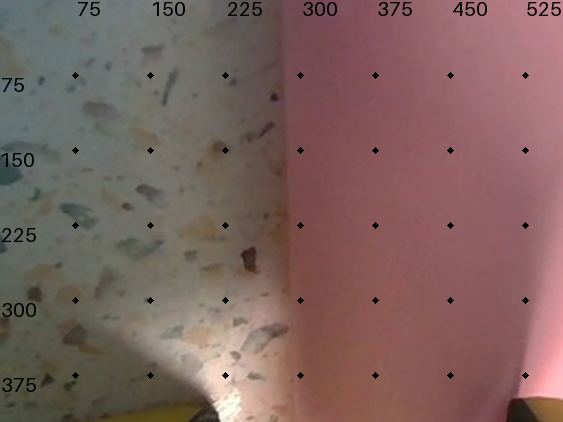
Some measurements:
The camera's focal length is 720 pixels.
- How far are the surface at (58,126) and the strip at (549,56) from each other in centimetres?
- ~5.5 centimeters
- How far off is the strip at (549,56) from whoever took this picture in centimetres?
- ~8.2 centimeters
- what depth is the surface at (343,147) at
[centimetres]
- ~7.7 centimeters
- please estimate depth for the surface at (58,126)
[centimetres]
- ~6.8 centimeters
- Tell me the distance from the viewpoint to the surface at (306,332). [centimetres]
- ~9.1 centimeters
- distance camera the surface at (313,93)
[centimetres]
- ~7.4 centimeters
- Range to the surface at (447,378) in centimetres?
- ~9.9 centimeters
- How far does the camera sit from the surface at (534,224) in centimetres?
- ~9.4 centimeters
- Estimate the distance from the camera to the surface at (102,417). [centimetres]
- ~8.7 centimeters
